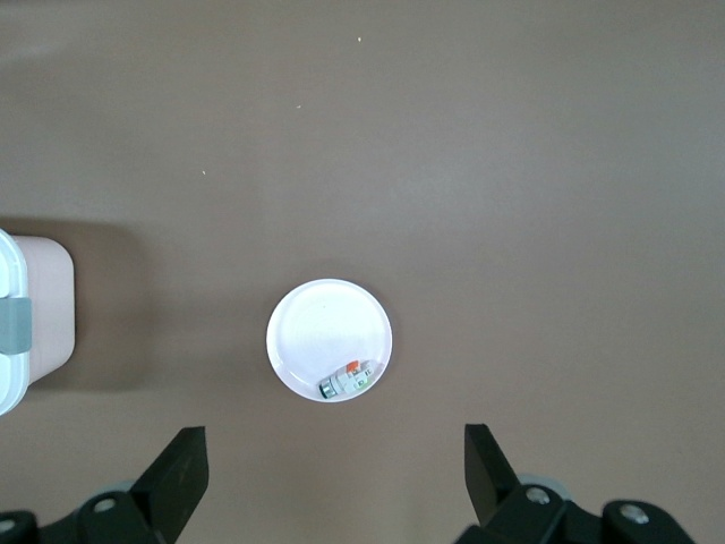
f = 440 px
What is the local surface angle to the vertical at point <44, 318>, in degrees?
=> Around 13 degrees.
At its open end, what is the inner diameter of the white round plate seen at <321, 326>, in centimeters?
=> Around 17.0 centimetres.
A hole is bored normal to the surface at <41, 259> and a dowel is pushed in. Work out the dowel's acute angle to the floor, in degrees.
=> Around 12 degrees.
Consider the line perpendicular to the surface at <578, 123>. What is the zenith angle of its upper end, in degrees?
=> Around 0 degrees.
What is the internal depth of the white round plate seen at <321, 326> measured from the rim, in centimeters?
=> Around 1.1 centimetres.
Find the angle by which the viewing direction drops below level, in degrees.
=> Around 85 degrees.
